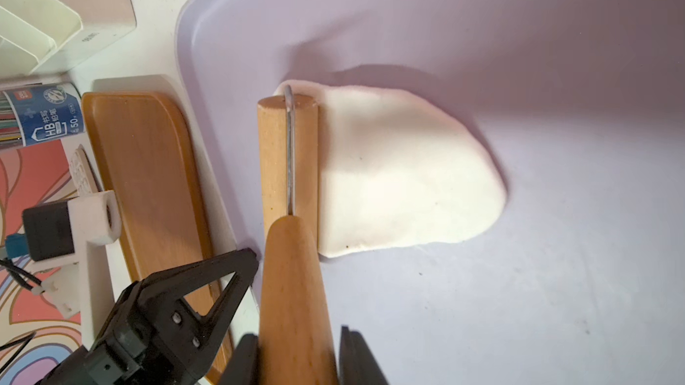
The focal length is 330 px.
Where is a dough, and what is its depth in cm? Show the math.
Position in the image: (400, 174)
Endpoints: (387, 88), (406, 246)
Apparent span = √((406 - 387)² + (246 - 88)²) = 159 px
Real span ≈ 7.3 cm
Depth = focal length · real span / apparent span = 330 · 7.3 / 159 = 15.2 cm
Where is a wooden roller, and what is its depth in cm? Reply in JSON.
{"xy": [273, 163], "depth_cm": 16.3}
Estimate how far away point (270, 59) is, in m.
0.19
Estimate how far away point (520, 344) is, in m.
0.14
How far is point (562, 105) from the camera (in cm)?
11.2
